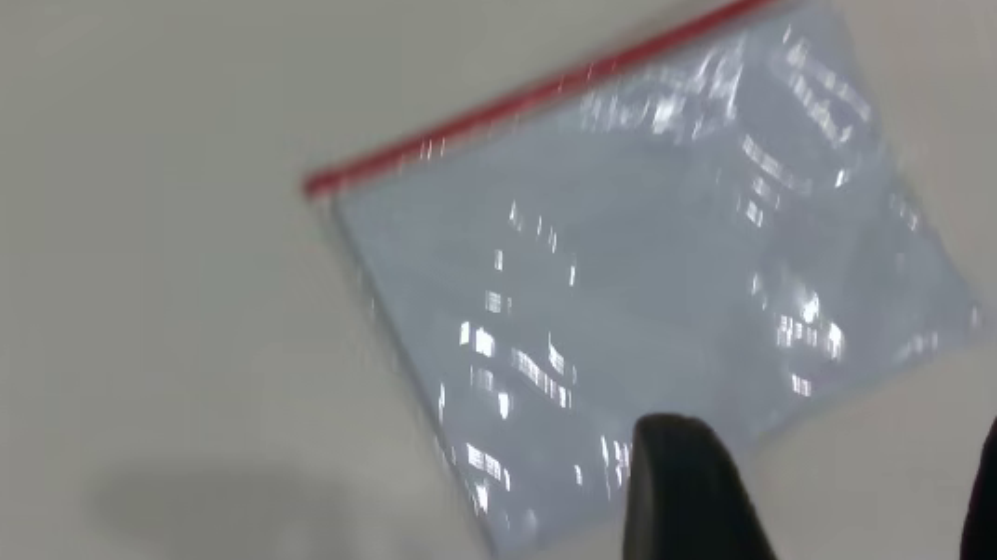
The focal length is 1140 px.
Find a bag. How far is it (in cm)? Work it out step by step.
Position in the image: (644, 261)
Edge pixels: (404, 371), (887, 149)
Size in pixels = sqrt((887 - 404)**2 + (371 - 149)**2) = 532 px
True size ~ 27.6 cm
Distance from the camera = focal length * true size / size in pixels = 1140 * 27.6 / 532 = 59.1 cm
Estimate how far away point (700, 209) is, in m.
0.568
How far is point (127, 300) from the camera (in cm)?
52.4
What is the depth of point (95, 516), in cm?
50.7
